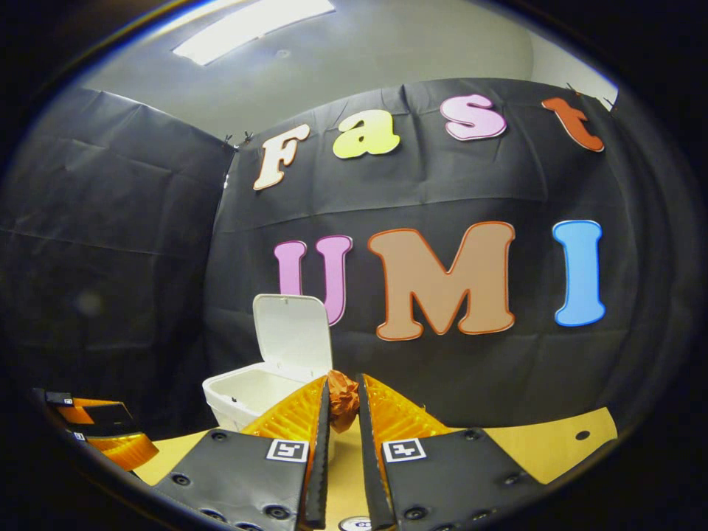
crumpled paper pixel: (343, 398)
